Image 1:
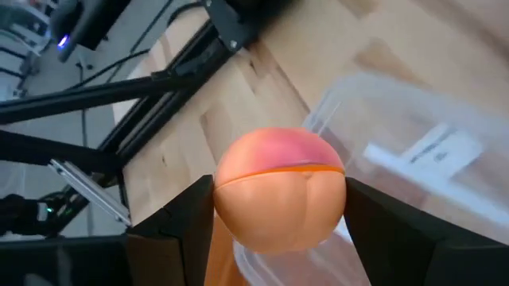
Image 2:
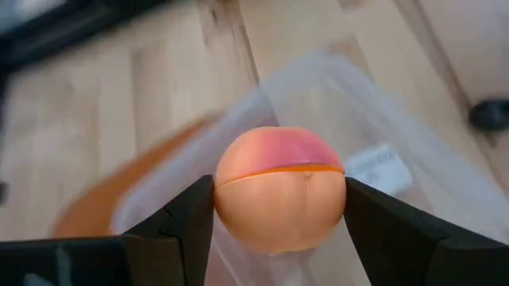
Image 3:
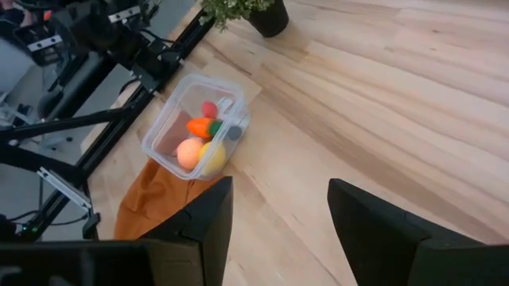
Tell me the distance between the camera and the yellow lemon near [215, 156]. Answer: 15.9 inches.
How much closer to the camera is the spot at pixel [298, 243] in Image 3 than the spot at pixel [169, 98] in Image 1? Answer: 2.8 inches.
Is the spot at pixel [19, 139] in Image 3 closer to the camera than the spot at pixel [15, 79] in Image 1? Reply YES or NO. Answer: YES.
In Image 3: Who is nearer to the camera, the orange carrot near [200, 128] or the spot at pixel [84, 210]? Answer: The orange carrot near [200, 128].
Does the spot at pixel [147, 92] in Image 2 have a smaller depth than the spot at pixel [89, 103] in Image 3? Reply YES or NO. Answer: YES.
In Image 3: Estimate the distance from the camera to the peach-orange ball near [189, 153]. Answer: 17.1 inches.
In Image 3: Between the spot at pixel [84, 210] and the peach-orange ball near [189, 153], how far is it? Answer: 15.0 inches.
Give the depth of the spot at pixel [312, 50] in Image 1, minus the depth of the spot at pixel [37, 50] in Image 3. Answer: -3.6 inches.
